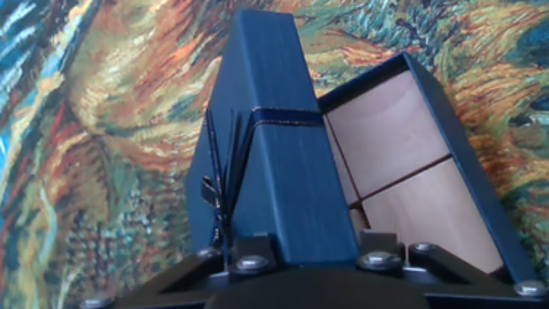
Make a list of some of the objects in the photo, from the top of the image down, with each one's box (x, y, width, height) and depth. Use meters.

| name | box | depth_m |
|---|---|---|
| wooden block | [328, 72, 121, 126] | 0.375 |
| wooden block | [363, 158, 141, 114] | 0.354 |

